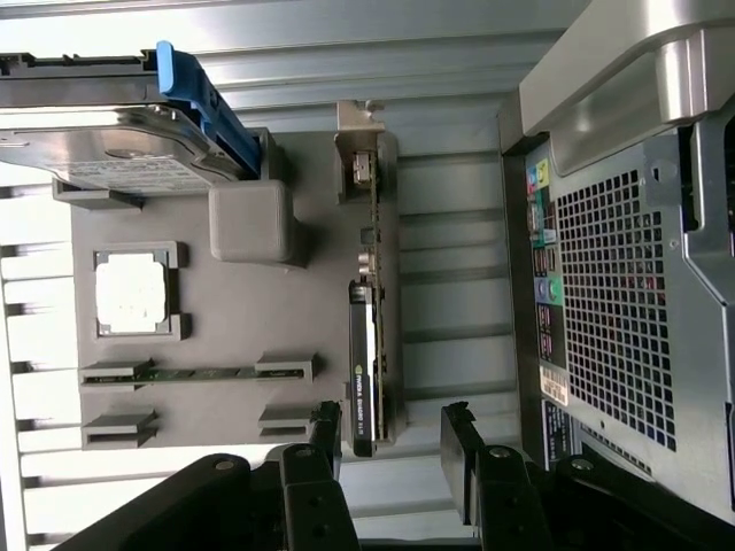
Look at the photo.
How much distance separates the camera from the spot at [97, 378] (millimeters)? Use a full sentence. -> Relative to the camera, the spot at [97, 378] sits at a depth of 282 mm.
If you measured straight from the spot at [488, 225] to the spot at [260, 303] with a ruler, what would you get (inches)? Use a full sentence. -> The real-world distance between the spot at [488, 225] and the spot at [260, 303] is approximately 6.4 in.
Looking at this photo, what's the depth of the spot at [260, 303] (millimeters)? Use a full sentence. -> The camera sees the spot at [260, 303] at a depth of 303 mm.
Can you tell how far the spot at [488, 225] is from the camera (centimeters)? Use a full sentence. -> The spot at [488, 225] has a depth from the camera of 30.9 cm.
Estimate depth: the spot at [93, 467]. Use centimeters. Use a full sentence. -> Along the camera's viewing axis, the spot at [93, 467] is 31.3 cm out.
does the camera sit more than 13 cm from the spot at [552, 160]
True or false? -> true
